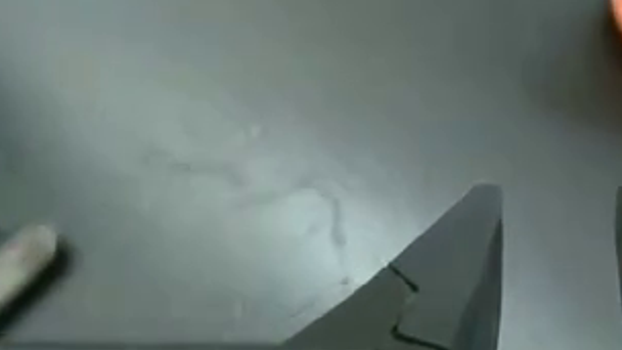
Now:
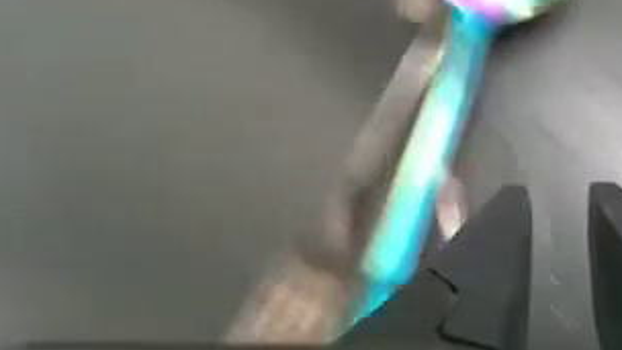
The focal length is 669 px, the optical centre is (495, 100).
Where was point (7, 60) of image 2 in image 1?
out of view
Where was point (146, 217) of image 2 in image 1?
out of view
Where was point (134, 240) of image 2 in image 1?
out of view
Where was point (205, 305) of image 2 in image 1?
out of view
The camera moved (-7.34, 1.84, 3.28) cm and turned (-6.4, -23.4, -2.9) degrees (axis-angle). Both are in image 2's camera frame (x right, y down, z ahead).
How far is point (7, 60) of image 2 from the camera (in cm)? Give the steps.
Same point in image 1: out of view, so can't triangulate
Depth by eye ≈ 27.4 cm
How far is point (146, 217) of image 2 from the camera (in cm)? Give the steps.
Same point in image 1: out of view, so can't triangulate
Depth by eye ≈ 23.6 cm
